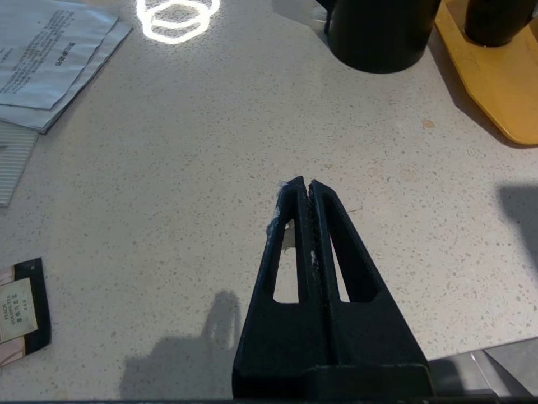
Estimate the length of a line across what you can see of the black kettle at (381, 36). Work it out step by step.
Real span ~ 12.6 cm
Opposite edges: (327, 36), (428, 36)
Span in pixels = 428 - 327 = 101 px
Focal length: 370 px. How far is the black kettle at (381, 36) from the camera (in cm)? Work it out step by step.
Distance = focal length * real span / span in pixels = 370 * 12.6 / 101 = 46.2 cm
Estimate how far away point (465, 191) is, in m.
0.384
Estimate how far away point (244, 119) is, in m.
0.435
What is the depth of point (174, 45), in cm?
49.9
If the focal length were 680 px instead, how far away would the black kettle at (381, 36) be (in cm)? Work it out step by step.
Distance = focal length * real span / span in pixels = 680 * 12.6 / 101 = 84.8 cm
